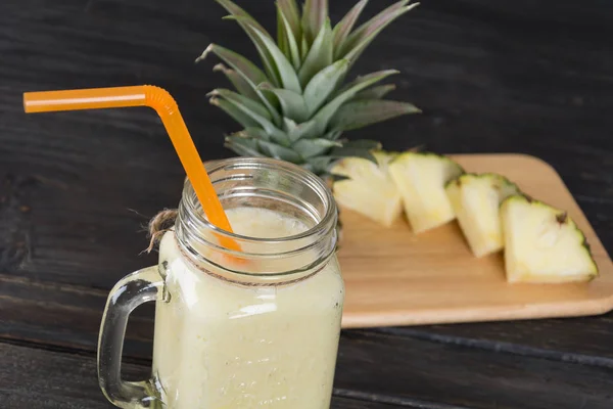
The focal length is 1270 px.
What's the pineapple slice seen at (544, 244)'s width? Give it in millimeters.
54 millimeters.
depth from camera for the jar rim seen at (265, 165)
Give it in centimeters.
59.5 centimeters.
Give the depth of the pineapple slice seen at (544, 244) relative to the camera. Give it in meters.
0.790 meters.
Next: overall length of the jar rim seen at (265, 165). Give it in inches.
2.7 inches.
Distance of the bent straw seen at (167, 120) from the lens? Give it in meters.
0.547 meters.
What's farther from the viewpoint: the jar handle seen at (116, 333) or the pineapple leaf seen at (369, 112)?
The pineapple leaf.
